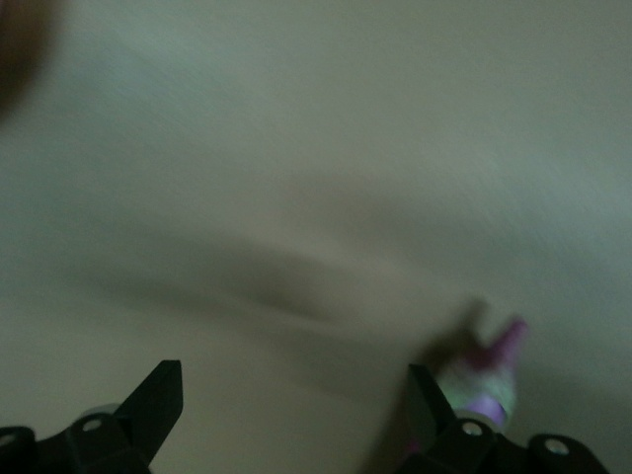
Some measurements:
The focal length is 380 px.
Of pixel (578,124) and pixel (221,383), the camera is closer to pixel (578,124).
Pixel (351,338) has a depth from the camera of 21.5 cm.
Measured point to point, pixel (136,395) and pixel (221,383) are 10.8 cm apart.
